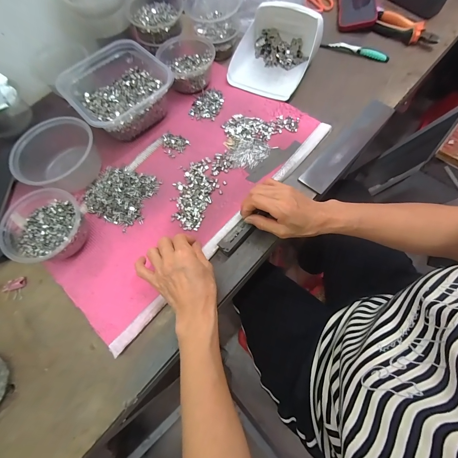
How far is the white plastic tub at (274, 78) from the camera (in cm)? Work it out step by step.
Opposite edges: (302, 5), (255, 94)
Actual size ≈ 20.5 cm
Size in the image = √((302 − 255)² + (94 − 5)²) = 101 px
Focal length ≈ 240 px
Depth = focal length × actual size ÷ size in the image = 240 × 20.5 ÷ 101 = 48.7 cm
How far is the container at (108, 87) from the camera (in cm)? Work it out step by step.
Opposite edges: (90, 55), (154, 124)
Actual size ≈ 18.2 cm
Size in the image = √((154 − 90)² + (124 − 55)²) = 94 px
Depth = focal length × actual size ÷ size in the image = 240 × 18.2 ÷ 94 = 46.5 cm
